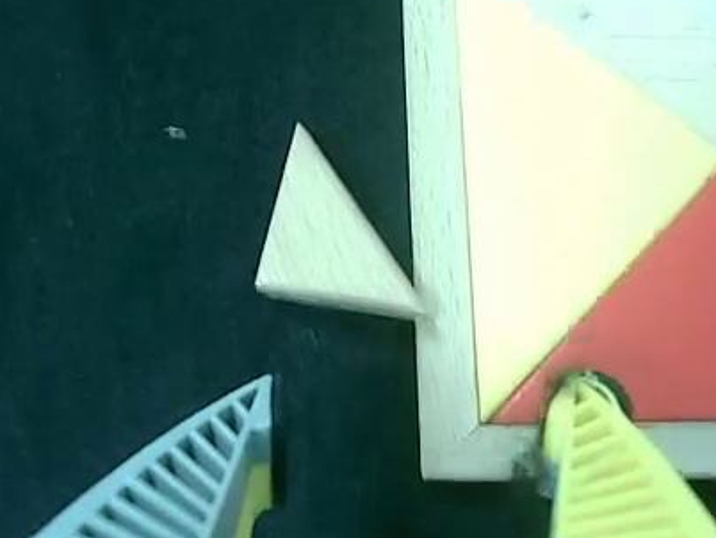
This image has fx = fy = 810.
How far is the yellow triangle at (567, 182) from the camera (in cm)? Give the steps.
Real size ≈ 4.5 cm
Edges: (467, 188), (711, 174)
Size in pixels = √((711 − 467)² + (188 − 174)²) = 244 px
Depth = focal length × real size ÷ size in pixels = 810 × 4.5 ÷ 244 = 14.9 cm
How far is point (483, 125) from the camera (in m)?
0.159
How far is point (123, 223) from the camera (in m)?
0.165
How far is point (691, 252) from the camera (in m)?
0.148
